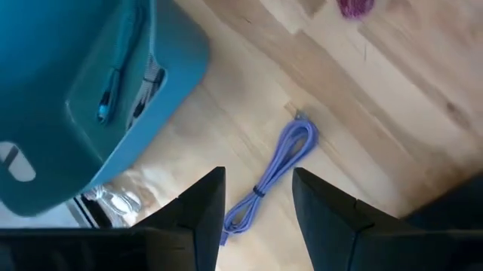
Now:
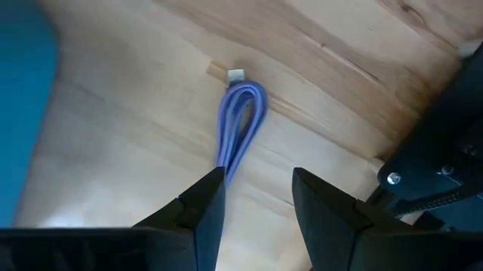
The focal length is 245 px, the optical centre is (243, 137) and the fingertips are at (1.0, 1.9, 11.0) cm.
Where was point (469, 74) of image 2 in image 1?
out of view
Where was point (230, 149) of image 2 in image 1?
[279, 162]
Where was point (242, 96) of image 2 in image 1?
[300, 129]
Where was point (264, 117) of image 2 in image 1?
[311, 149]
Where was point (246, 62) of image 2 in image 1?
[311, 108]
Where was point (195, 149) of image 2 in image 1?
[256, 154]
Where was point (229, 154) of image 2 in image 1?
[277, 165]
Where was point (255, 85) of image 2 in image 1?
[311, 125]
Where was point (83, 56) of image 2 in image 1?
[217, 75]
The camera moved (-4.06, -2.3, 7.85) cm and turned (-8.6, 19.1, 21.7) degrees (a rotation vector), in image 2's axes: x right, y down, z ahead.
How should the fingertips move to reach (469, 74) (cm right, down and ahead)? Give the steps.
Match in image 1: out of view, so can't triangulate
Depth ≈ 17.5 cm
Right of the camera ≈ 16.4 cm
Down from the camera ≈ -4.6 cm
From the fingertips = (right, down, depth) - fingertips = (16.4, -4.6, 17.5) - (1.0, 1.9, 11.0) = (15.4, -6.5, 6.5) cm
Would the fingertips close on that exact spot? no
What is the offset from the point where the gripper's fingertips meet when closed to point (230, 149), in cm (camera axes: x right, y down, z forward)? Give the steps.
Match in image 1: (279, 162)
Lens distortion: small
With the camera's turn undone = (279, 162) rotated by (8.6, -19.1, -21.7) degrees = (198, 126)
Parallax in x = 198 - 230 = -32 px
Pixels from centre = 198 - 243 = -45 px
Depth = (focal length × move right - pixels from centre × move ahead) / parallax = (245 × (-4.06) - (-45) × 7.85) / (-32) = (-994.7 - (-353.25)) / (-32) = -641.45 / (-32) = 20.0 cm
Right of the camera = (x - centre x) × depth / focal length = (230 - 243) × 20.0 / 245 = -1.1 cm
Down from the camera = (y - centre y) × depth / focal length = (149 - 137) × 20.0 / 245 = 1.0 cm
From the fingertips = (right, down, depth) - fingertips = (-1.1, 1.0, 20.0) - (1.0, 1.9, 11.0) = (-2.1, -0.9, 9.0) cm
Would the fingertips close on that exact spot? no
